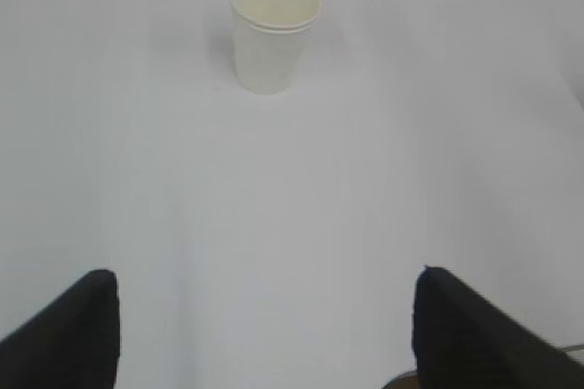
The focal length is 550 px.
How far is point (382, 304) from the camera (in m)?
0.398
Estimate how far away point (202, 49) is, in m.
0.526
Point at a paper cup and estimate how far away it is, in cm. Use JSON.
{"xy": [275, 5], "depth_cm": 47.4}
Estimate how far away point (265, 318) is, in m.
0.384
